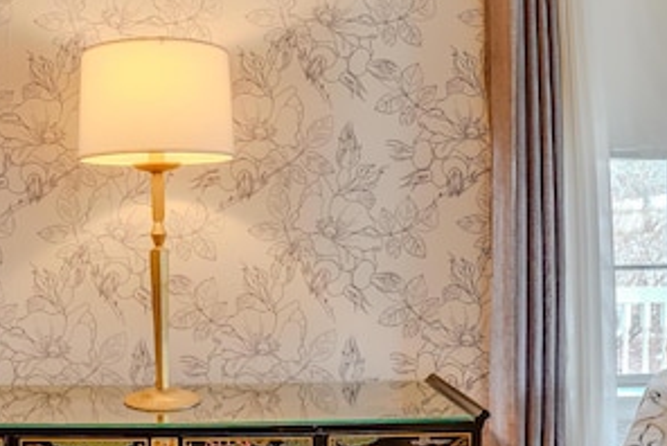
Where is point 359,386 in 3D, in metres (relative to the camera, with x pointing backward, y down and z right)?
(-1.86, 0.43, 0.06)

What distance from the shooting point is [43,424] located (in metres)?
1.40

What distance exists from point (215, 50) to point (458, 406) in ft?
3.21

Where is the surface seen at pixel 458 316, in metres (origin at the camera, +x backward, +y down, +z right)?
(-2.05, 0.26, 0.33)

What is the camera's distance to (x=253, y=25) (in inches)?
75.1

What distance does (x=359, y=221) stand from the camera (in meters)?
1.99

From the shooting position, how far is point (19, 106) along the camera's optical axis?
1.79 metres

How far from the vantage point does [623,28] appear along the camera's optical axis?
222 centimetres

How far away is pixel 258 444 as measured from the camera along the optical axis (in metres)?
1.49

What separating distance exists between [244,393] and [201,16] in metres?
1.02

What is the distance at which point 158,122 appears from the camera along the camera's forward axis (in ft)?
4.72

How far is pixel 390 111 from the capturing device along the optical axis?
6.57 feet

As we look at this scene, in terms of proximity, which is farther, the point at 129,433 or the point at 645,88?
the point at 645,88

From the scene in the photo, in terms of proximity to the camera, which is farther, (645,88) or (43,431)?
(645,88)

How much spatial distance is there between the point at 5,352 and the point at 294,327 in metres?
0.81

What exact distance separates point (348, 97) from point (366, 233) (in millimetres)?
380

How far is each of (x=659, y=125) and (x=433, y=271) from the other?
807mm

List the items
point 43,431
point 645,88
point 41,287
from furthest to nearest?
1. point 645,88
2. point 41,287
3. point 43,431

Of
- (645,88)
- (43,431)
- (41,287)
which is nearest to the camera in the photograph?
(43,431)

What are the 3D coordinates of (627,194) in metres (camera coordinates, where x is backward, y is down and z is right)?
(-2.32, -0.09, 0.86)

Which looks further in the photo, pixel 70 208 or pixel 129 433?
pixel 70 208

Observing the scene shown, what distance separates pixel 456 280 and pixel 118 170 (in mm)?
995

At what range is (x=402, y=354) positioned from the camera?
2.02m
